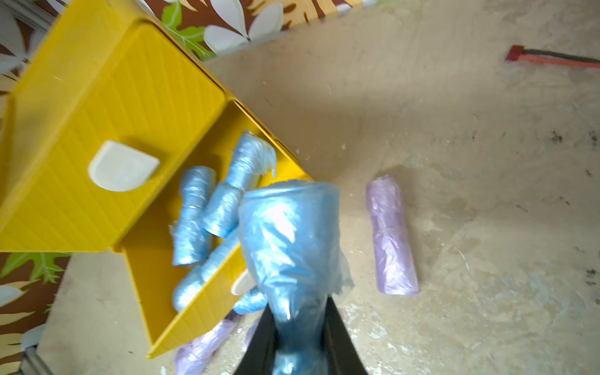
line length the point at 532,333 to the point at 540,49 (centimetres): 26
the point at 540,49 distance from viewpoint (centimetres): 23
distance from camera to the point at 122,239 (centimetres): 22
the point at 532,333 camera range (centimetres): 18
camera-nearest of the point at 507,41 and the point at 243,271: point at 243,271
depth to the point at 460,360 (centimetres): 19
